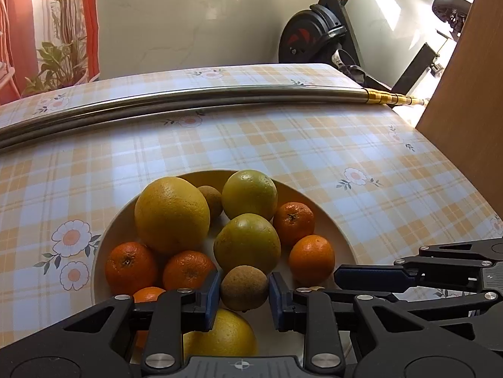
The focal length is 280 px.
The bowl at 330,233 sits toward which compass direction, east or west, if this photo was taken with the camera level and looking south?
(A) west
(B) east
A
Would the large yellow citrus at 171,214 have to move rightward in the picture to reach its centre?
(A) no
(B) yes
B
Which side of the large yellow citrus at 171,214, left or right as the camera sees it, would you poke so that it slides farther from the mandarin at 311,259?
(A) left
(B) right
B
